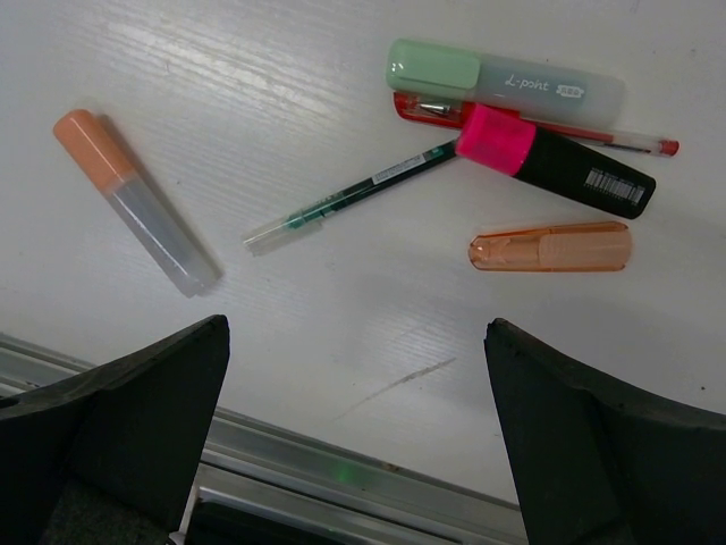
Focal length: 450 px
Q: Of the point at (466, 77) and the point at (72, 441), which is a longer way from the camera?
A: The point at (466, 77)
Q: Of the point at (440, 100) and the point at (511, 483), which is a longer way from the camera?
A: The point at (511, 483)
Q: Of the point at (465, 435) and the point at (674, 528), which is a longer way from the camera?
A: The point at (465, 435)
